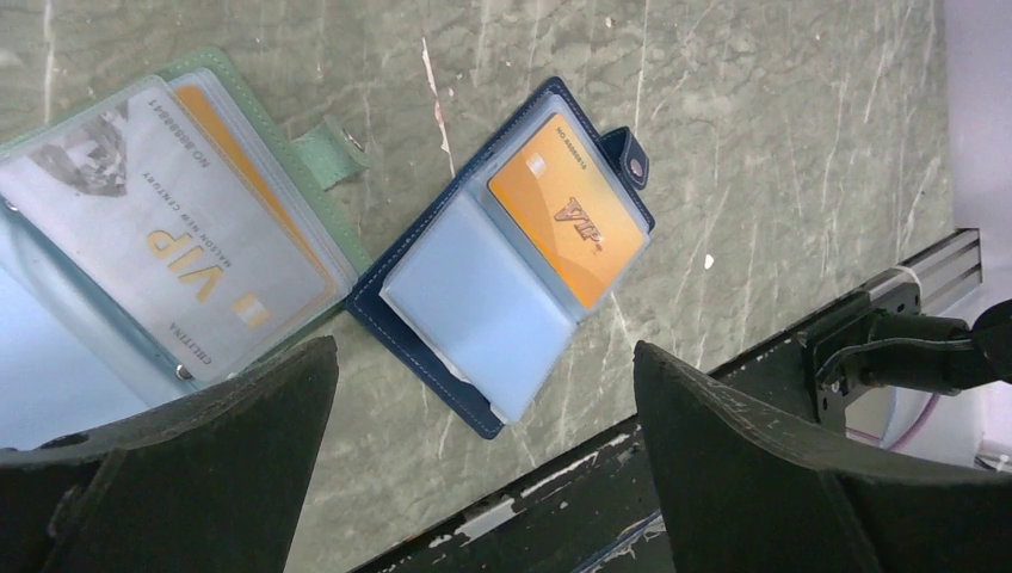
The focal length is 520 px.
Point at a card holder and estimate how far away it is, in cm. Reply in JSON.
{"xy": [469, 257], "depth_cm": 23.0}
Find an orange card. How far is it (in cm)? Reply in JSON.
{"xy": [553, 191], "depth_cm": 25.1}
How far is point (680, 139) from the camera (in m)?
0.320
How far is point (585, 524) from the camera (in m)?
0.292
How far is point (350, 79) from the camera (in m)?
0.212
